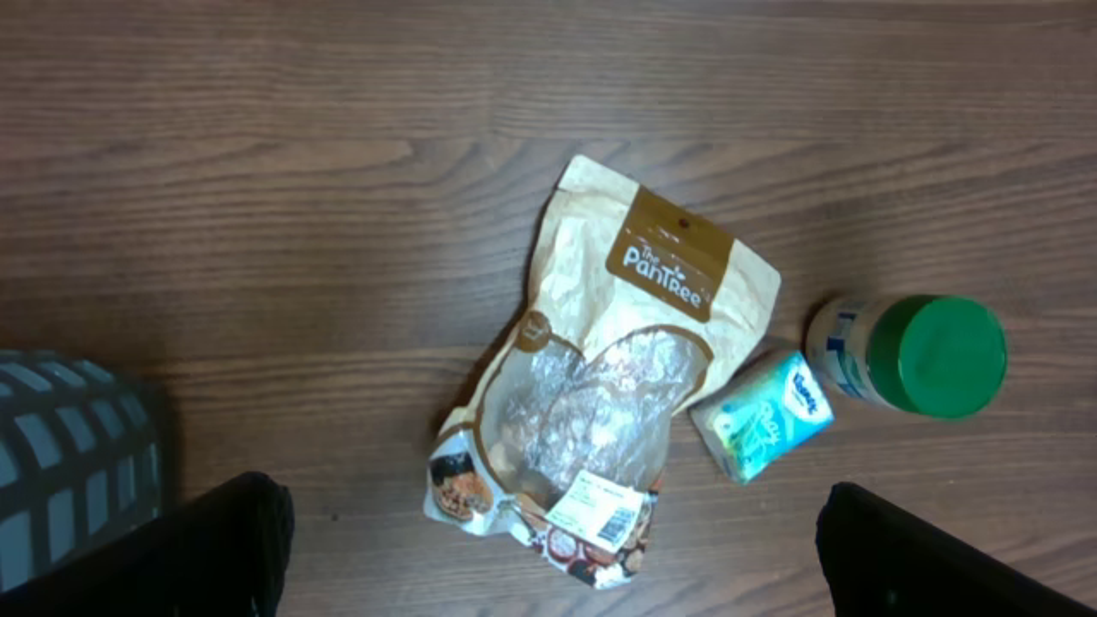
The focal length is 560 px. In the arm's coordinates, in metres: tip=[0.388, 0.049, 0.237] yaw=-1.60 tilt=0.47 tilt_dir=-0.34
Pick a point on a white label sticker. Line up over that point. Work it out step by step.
White label sticker: pixel (595, 513)
Where the gripper would land: (487, 367)
Offset right in the image ≈ 0.059 m
Offset up in the image ≈ -0.078 m
Image right, in the arm's axes = (cos(yaw), sin(yaw)) = (cos(-1.60), sin(-1.60)) = (-0.029, -1.000)
Image up, in the arm's axes = (-sin(yaw), cos(yaw)) = (1.000, -0.029)
Move = offset right × image right + offset up × image up = 0.059 × (-0.029, -1.000) + (-0.078) × (1.000, -0.029) = (-0.080, -0.057) m
Target = tip + move = (0.388, 0.049) + (-0.080, -0.057) = (0.308, -0.008) m
Length of the move = √((-0.080)² + (-0.057)²) = 0.098 m
Lined up before the move (within 0.02 m)? 0.098 ≥ 0.02, so no
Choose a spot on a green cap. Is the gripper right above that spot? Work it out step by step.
Green cap: pixel (938, 357)
Where the gripper would land: (487, 367)
Offset right in the image ≈ 0.231 m
Offset up in the image ≈ 0.010 m
Image right, in the arm's axes = (cos(yaw), sin(yaw)) = (cos(-1.60), sin(-1.60)) = (-0.029, -1.000)
Image up, in the arm's axes = (-sin(yaw), cos(yaw)) = (1.000, -0.029)
Move = offset right × image right + offset up × image up = 0.231 × (-0.029, -1.000) + 0.010 × (1.000, -0.029) = (0.003, -0.231) m
Target = tip + move = (0.388, 0.049) + (0.003, -0.231) = (0.391, -0.182) m
Length of the move = √(0.003² + (-0.231)²) = 0.231 m
Lined up (within 0.02 m)? 0.231 ≥ 0.02, so no
